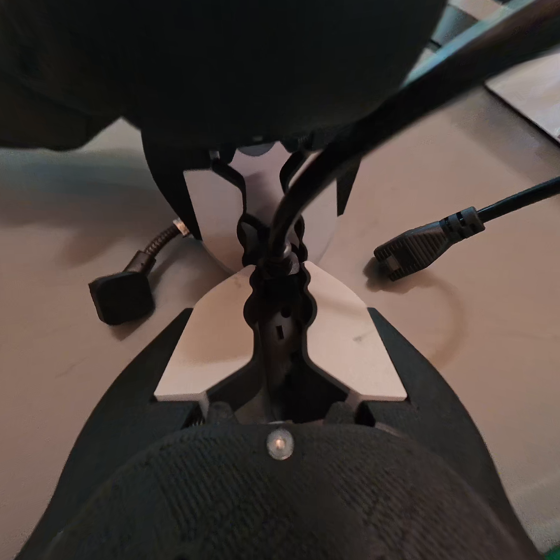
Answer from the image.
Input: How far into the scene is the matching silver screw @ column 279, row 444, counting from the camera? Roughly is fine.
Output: 5 cm.
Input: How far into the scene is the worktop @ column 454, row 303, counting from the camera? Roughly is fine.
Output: 18 cm.
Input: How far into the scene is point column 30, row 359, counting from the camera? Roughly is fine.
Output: 17 cm.
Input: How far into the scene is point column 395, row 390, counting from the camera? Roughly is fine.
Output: 6 cm.
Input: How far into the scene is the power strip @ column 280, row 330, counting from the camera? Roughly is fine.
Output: 15 cm.
